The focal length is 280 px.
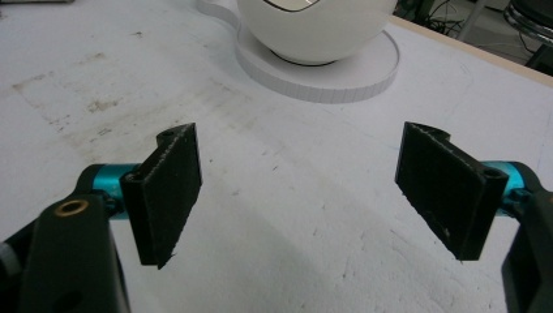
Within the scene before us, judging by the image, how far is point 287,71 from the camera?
0.248m

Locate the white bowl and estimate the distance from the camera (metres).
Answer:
(320, 29), 0.204 metres

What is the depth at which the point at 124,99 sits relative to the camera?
22.7cm

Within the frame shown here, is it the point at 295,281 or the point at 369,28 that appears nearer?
the point at 295,281

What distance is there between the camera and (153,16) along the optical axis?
1.052 ft

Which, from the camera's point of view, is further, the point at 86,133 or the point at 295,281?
the point at 86,133

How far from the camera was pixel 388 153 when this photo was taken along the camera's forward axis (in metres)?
0.212

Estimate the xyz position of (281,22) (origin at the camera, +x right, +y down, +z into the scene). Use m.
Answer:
(0.004, -0.097, 0.207)

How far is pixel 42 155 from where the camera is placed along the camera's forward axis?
18.6cm

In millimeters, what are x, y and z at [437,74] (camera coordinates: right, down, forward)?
(165, -83, 288)

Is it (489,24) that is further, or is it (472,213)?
(489,24)

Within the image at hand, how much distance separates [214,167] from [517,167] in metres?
0.156

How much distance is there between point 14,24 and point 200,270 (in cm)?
33.2

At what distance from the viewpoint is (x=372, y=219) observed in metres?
0.175

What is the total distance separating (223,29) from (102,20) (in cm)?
13.3

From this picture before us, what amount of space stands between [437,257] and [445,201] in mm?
96

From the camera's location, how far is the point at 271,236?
16.2 cm

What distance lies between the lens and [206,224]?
16.4cm
